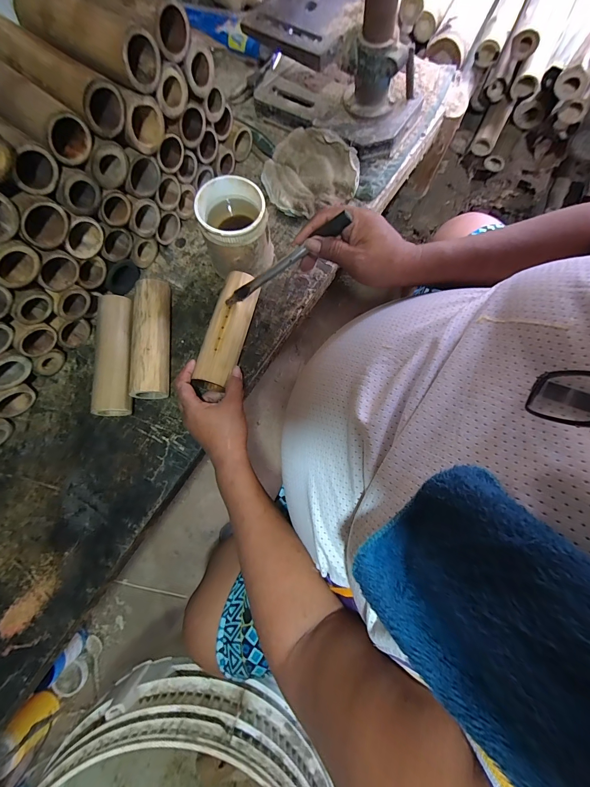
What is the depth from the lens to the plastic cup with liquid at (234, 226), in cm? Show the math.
Edges: (224, 175), (224, 278)
Real span parallel to the image plane ≈ 15.7 cm
Span in the image = 278 − 175 = 103 px
Focal length ≈ 320 px
Depth = focal length × real span / span in the image = 320 × 15.7 / 103 = 48.8 cm
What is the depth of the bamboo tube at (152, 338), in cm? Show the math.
Edges: (150, 278), (149, 400)
Real span parallel to the image plane ≈ 18.9 cm
Span in the image = √((150 − 149)² + (400 − 278)²) = 122 px
Depth = focal length × real span / span in the image = 320 × 18.9 / 122 = 49.6 cm
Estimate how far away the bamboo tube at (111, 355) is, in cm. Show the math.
Edges: (111, 294), (111, 416)
Real span parallel to the image plane ≈ 18.6 cm
Span in the image = 416 − 294 = 122 px
Depth = focal length × real span / span in the image = 320 × 18.6 / 122 = 48.8 cm
